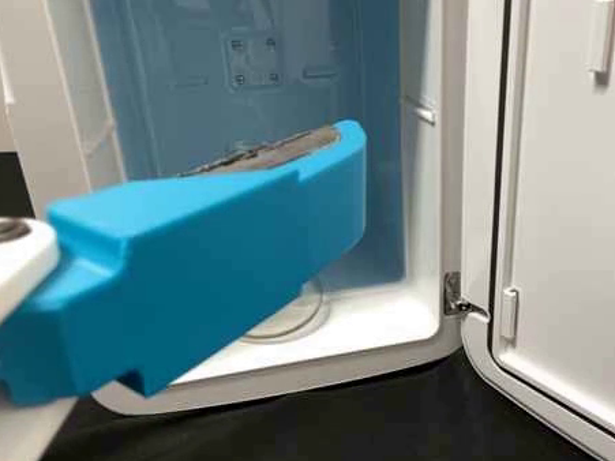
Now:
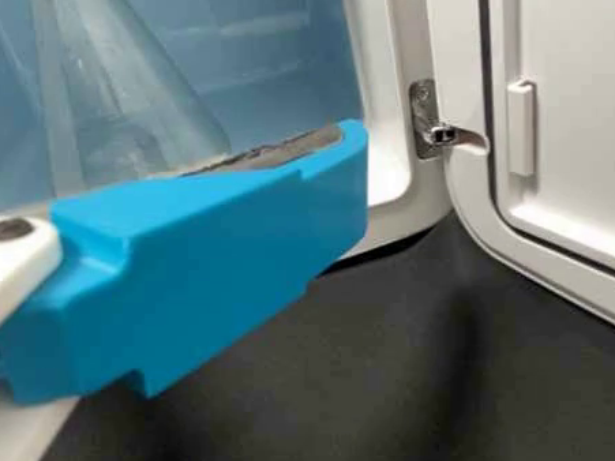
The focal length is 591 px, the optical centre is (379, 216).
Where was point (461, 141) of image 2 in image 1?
[473, 311]
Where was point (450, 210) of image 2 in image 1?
[460, 348]
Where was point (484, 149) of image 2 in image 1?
[487, 319]
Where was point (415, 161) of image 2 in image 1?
[442, 316]
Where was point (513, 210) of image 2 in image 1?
[501, 356]
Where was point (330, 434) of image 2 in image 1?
out of view
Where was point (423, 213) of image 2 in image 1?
[443, 348]
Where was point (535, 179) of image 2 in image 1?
[514, 340]
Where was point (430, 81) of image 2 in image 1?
[457, 273]
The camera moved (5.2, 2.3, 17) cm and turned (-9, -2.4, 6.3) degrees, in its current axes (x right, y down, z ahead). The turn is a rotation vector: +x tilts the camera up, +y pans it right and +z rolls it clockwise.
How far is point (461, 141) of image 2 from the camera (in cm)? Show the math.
Same point in image 1: (473, 311)
Lens distortion: small
Corrected for the turn = (473, 311) rotated by (9, 2.4, -6.3) degrees = (502, 206)
Disparity in y = 206 - 141 = 65 px
Pixels from centre = 206 - 216 = -10 px
Depth = (focal length * move down - pixels from centre * move ahead) / disparity = (591 * 2.3 - (-10) * 17) / 65 = (1359.3 - (-170)) / 65 = 1529.3 / 65 = 23.5 cm
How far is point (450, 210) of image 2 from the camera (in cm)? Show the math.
Same point in image 1: (460, 348)
Lens distortion: small
Corrected for the turn = (460, 348) rotated by (9, 2.4, -6.3) degrees = (492, 243)
Disparity in x = 492 - 450 = 42 px
Pixels from centre = 492 - 379 = 113 px
Depth = (focal length * move right - pixels from centre * move ahead) / disparity = (591 * 5.2 - 113 * 17) / 42 = (3073.2 - 1921) / 42 = 1152.2 / 42 = 27.4 cm
